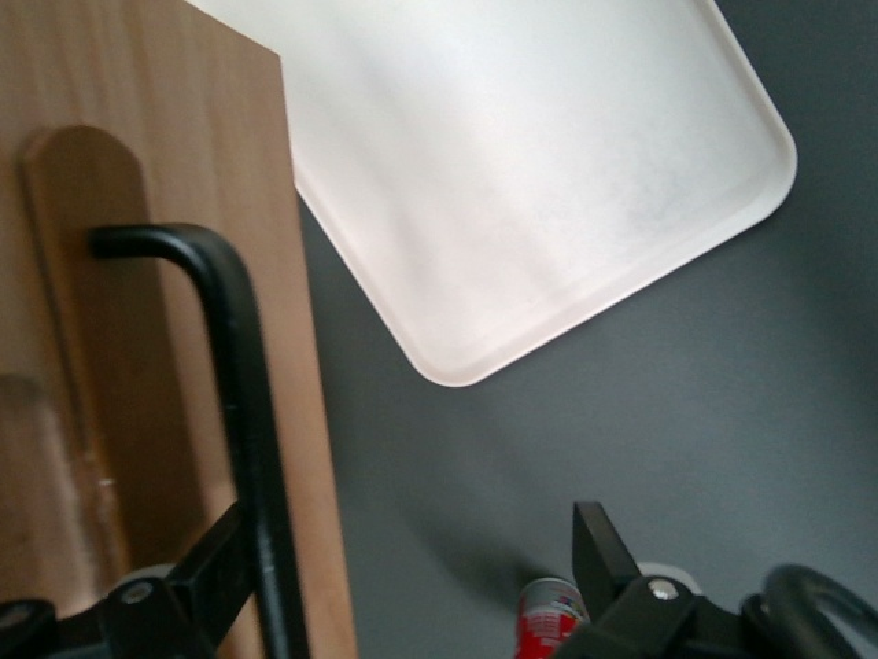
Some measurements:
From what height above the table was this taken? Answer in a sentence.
The camera is at 35.4 cm.
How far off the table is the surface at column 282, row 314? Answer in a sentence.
Its height is 17.1 cm.
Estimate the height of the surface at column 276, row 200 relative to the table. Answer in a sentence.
It's 15.9 cm up.
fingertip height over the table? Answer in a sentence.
The drop is 22.3 cm.
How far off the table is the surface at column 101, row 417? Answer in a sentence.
It's 25.8 cm up.
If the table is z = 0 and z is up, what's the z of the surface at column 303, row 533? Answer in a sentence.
It's 19.2 cm up.
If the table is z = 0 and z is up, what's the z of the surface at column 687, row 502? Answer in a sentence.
It's 0.0 cm up.
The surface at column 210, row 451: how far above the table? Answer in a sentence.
Its height is 22.5 cm.
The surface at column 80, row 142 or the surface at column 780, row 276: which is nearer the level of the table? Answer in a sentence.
The surface at column 780, row 276 is lower.
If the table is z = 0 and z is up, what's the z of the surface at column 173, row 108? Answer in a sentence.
It's 20.7 cm up.
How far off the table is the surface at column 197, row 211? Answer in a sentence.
It's 20.6 cm up.
